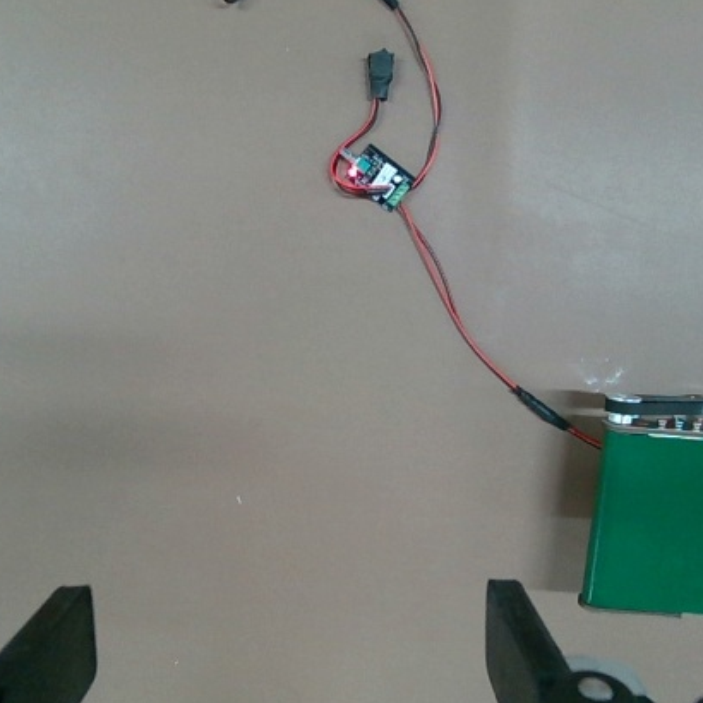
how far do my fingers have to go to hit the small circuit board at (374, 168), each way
right by 0.041 m, up by 0.175 m, forward by 0.403 m
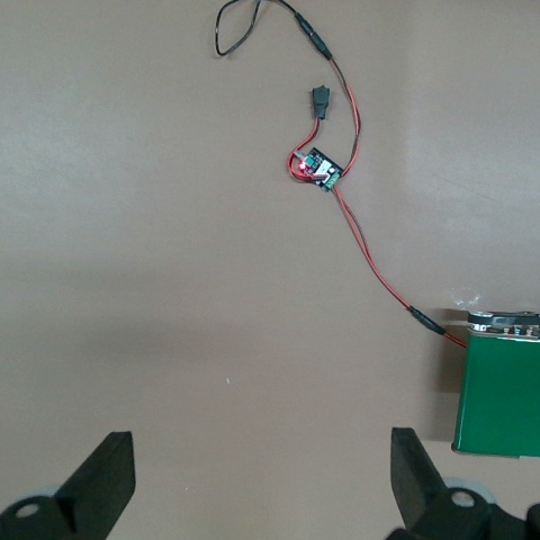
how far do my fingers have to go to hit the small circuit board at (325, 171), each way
right by 0.051 m, up by 0.158 m, forward by 0.403 m
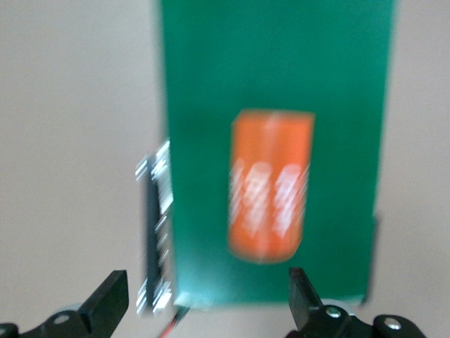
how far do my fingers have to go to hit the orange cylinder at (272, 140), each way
right by 0.039 m, up by 0.081 m, forward by 0.015 m
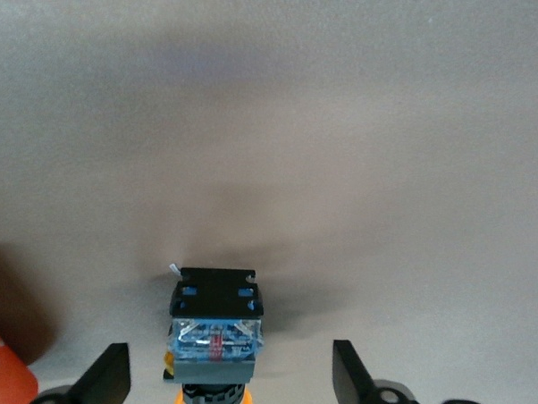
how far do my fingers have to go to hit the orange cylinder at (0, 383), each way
left by 0.093 m, down by 0.003 m, back by 0.025 m
